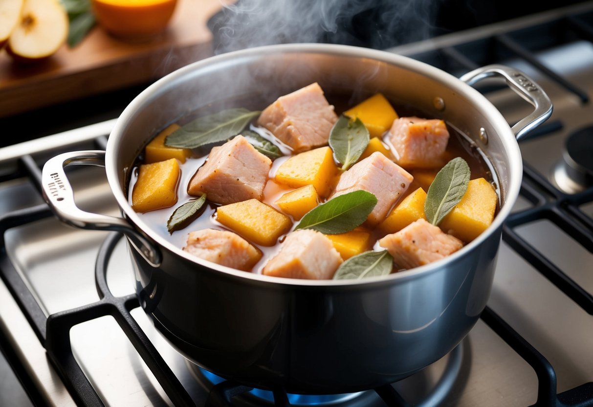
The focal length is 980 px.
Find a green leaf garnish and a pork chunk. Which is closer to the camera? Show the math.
Green leaf garnish: pixel (211, 128), depth ~ 65.4 cm
Pork chunk: pixel (231, 173), depth ~ 59.1 cm
Depths: 59.1 < 65.4
Closer to the camera: pork chunk
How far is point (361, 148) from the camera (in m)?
0.628
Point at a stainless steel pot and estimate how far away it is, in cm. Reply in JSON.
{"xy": [295, 308], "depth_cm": 48.1}
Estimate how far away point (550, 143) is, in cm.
74.2
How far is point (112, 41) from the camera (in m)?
0.850
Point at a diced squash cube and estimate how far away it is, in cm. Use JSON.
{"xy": [254, 221], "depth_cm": 57.3}
